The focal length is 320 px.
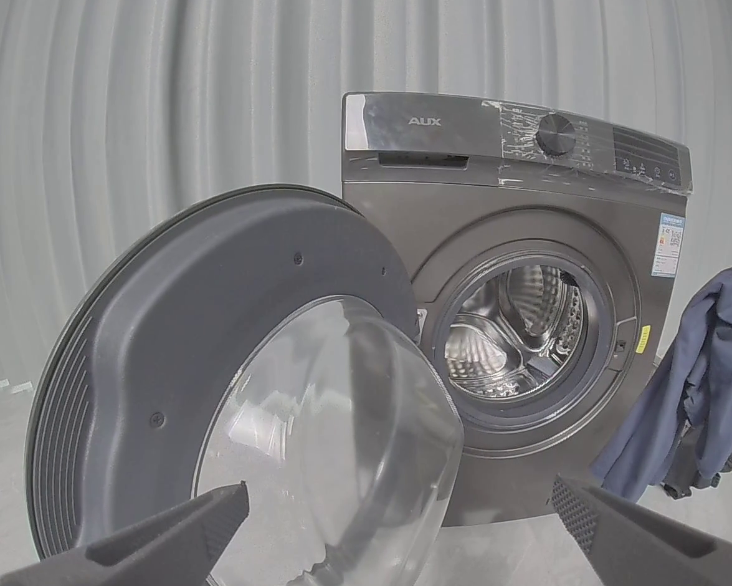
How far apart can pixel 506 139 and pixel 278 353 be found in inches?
15.92

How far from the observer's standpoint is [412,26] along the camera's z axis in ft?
2.594

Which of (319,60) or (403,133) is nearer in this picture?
(403,133)

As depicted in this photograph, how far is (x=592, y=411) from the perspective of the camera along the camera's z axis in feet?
1.689

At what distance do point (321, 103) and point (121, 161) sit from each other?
2.171ft

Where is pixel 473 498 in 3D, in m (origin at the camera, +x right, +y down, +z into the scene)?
(0.222, 0.429, 0.574)

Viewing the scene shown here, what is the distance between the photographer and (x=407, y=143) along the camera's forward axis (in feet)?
1.339

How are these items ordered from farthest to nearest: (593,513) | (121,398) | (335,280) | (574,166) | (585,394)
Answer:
(585,394)
(574,166)
(335,280)
(121,398)
(593,513)

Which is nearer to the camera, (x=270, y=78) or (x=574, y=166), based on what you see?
(x=574, y=166)

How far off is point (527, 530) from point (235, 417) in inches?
30.20

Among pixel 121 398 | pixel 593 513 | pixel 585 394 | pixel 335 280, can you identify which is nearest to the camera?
pixel 593 513

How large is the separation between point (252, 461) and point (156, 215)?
3.342ft

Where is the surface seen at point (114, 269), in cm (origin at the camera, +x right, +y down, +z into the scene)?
(-12.3, -1.4, 13.7)

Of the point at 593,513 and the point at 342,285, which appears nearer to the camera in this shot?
the point at 593,513

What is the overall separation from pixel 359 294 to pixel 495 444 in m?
0.449

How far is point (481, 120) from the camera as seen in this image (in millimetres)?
402

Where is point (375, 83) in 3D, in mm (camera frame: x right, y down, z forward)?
(20, -605, 852)

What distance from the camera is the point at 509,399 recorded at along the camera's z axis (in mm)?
591

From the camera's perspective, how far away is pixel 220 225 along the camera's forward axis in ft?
0.570

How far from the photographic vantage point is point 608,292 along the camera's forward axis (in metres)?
0.464

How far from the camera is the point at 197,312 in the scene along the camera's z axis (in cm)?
15.5

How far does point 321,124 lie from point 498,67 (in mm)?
558

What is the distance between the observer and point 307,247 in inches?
8.81
